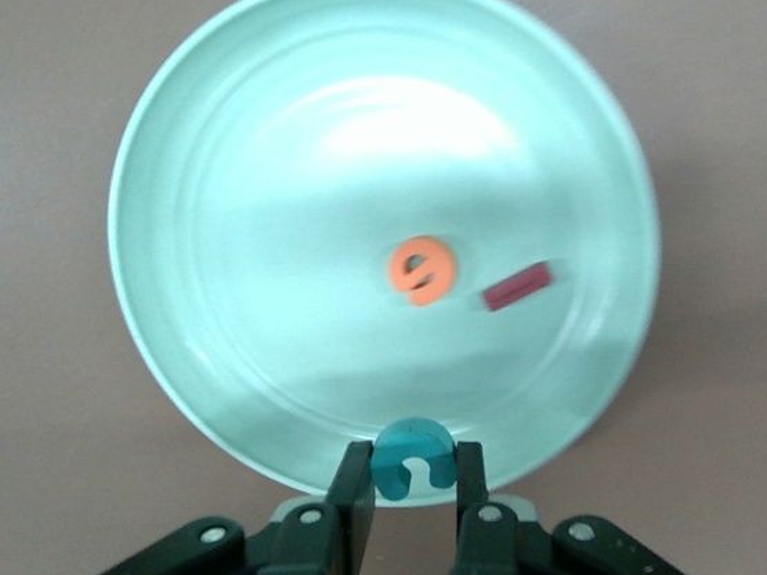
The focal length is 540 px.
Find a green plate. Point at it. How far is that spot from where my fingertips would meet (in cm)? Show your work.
Where the fingertips would meet: at (412, 472), depth: about 16.4 cm
Green plate: at (354, 112), depth: about 19.7 cm
Forward = object depth - fingertip depth = 19.7 - 16.4 = 3.3 cm
Right of the fingertips: about -2.4 cm
Down from the fingertips: about -12.0 cm
Distance = sqrt(forward^2 + right^2 + down^2) = sqrt(3.3^2 + (-2.4)^2 + (-12.0)^2) = 12.7 cm
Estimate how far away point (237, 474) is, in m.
0.25
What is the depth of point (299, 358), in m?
0.22
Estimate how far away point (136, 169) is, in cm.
19.2
